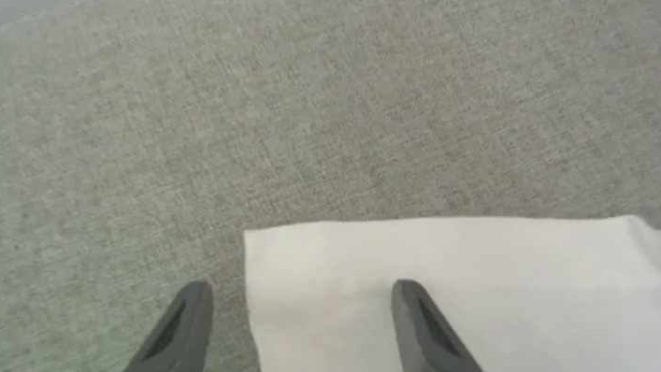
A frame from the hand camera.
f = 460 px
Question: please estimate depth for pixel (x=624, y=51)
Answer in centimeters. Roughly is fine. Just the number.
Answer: 14

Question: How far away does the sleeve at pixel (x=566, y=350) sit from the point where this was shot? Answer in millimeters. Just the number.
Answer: 109

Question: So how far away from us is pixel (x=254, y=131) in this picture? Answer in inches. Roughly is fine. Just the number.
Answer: 5

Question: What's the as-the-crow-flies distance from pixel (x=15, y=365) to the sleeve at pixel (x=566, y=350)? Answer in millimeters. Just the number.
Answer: 132

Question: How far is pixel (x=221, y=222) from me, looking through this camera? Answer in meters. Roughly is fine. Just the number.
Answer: 0.12

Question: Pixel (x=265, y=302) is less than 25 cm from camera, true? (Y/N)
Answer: Y

